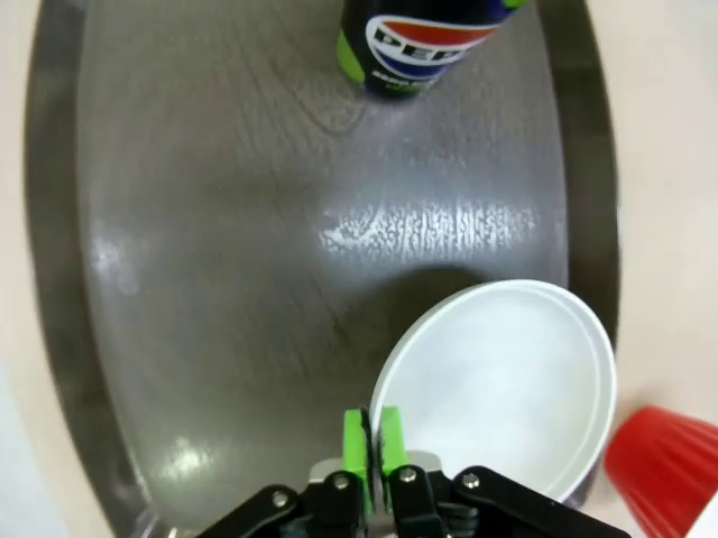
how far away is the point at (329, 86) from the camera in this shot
around 17.1 cm

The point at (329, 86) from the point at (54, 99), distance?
around 13.8 cm

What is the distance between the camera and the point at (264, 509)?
around 8.0 cm

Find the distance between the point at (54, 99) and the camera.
around 14.6 cm

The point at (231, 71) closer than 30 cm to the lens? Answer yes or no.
yes

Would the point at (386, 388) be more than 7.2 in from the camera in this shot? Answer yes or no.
no

